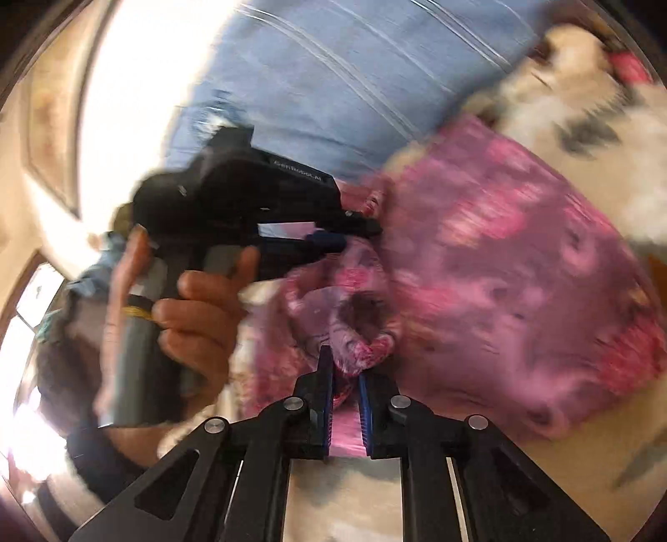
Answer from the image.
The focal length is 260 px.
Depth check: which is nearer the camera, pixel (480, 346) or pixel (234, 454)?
Pixel (234, 454) is closer.
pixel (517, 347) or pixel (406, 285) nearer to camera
Looks like pixel (517, 347).
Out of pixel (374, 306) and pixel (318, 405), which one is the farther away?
Looks like pixel (374, 306).
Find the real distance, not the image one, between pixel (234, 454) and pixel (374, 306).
roughly 0.099 meters
